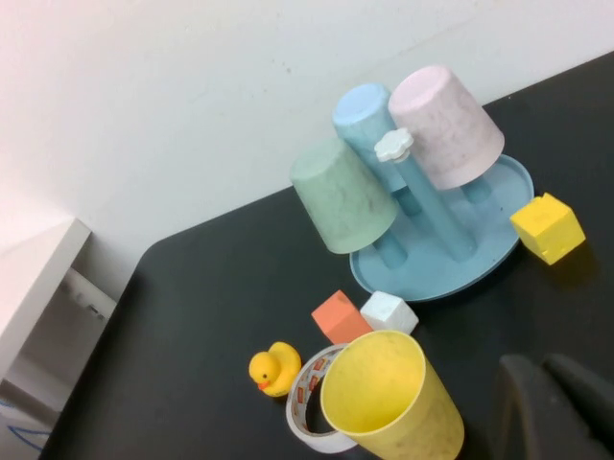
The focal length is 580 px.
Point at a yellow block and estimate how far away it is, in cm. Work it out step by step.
Pixel: (547, 225)
Edge pixels: (529, 203), (567, 252)
Apparent size = sqrt((567 - 529)^2 + (252 - 203)^2) = 62 px
Physical size: about 4.5 cm
Distance = focal length * physical size / apparent size = 580 * 4.5 / 62 = 42.1 cm
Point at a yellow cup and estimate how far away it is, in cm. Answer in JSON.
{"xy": [385, 397], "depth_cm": 37.6}
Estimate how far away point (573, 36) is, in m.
0.57
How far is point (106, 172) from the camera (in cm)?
88.5
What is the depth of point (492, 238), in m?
0.47
